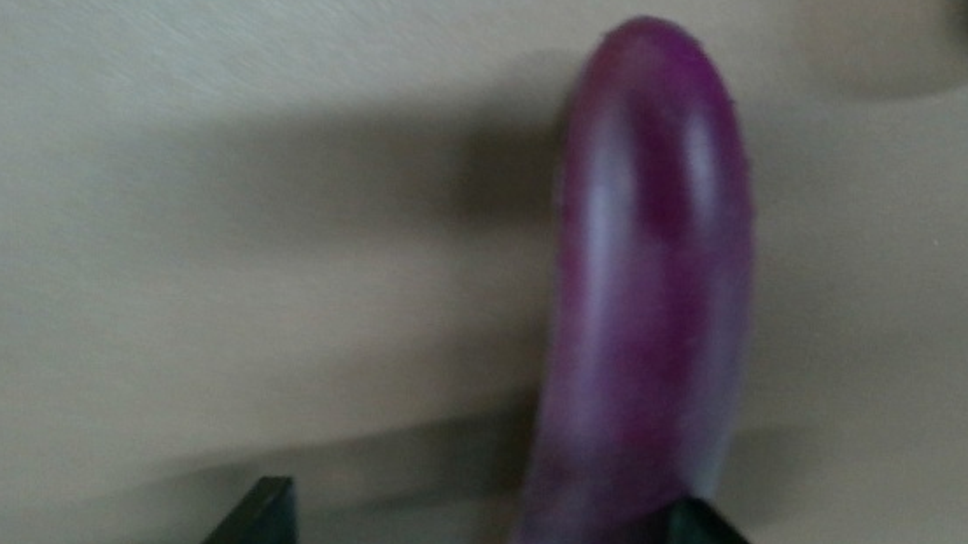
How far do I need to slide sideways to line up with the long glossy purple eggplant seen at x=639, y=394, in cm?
3.1 centimetres right

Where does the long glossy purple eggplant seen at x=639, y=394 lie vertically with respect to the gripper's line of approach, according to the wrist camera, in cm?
3.7 centimetres up

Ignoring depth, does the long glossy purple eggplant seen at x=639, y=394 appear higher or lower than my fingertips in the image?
higher

